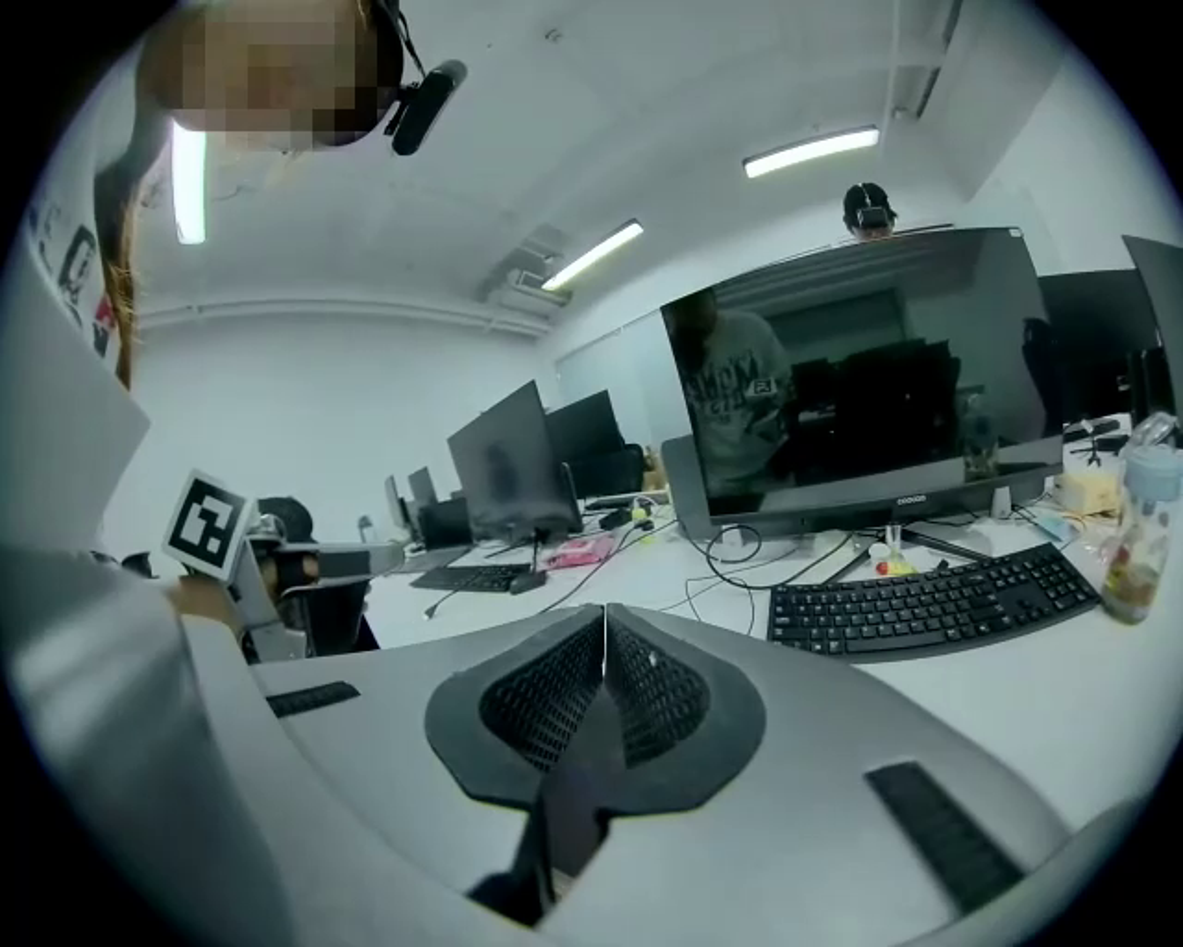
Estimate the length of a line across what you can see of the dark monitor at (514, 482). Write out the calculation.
Physical size ≈ 37.8 cm
Opposite edges: (492, 408), (530, 534)
Size in pixels = √((530 − 492)² + (534 − 408)²) = 132 px
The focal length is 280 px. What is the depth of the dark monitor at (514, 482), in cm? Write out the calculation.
Distance from the camera = focal length × physical size / size in pixels = 280 × 37.8 / 132 = 80.2 cm
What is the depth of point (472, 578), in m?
0.704
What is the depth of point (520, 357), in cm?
364.8
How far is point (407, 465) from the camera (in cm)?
243.4
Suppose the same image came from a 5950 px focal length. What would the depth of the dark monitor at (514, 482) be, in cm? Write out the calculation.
Distance from the camera = focal length × physical size / size in pixels = 5950 × 37.8 / 132 = 1703.9 cm
